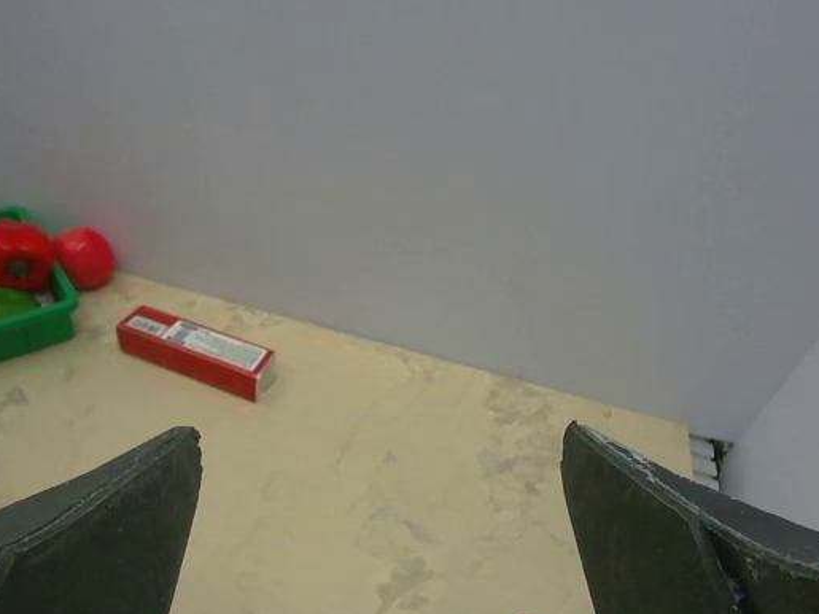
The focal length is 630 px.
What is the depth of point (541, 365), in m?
0.777
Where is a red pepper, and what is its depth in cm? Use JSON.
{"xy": [19, 256], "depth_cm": 71.0}
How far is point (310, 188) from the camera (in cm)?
70.7
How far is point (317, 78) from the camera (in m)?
0.625
